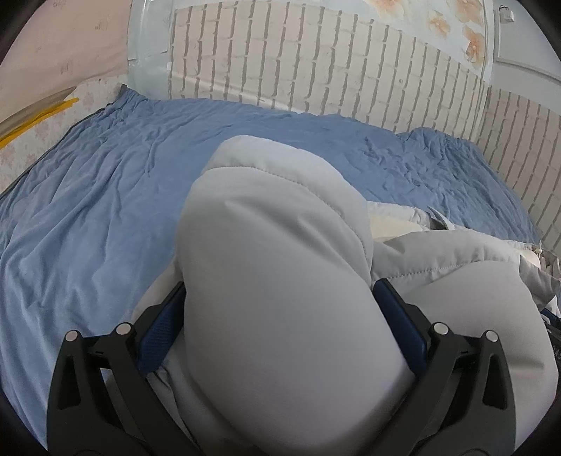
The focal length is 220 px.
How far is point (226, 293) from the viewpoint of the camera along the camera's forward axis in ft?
0.256

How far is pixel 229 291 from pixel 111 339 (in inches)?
2.04

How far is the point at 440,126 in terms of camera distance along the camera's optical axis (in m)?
1.026

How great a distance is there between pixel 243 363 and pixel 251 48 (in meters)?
1.293

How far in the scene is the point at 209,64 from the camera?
0.932 metres

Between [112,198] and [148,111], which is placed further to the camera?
[148,111]

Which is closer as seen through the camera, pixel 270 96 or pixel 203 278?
pixel 203 278

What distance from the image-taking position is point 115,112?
793 mm

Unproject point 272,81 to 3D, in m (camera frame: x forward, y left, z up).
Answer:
(0.988, 0.032, 0.787)

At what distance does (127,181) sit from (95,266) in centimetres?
23.7

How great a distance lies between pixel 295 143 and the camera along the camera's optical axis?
0.652 m

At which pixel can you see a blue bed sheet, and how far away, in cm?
(105,196), 31.8 cm

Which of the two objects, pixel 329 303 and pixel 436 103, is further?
pixel 436 103

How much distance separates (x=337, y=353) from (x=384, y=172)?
643 millimetres

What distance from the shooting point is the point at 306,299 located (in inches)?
2.94

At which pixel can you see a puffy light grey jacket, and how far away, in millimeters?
(267, 228), 89 millimeters

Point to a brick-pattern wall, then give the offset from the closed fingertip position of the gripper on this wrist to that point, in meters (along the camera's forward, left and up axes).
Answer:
[316,70], offset (0.806, -0.199, 0.871)

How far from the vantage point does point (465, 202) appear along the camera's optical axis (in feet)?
1.826

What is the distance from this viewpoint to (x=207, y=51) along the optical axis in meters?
0.878

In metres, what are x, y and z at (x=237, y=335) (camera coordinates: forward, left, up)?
(0.069, 0.014, -0.038)

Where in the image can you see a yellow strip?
(39,119)
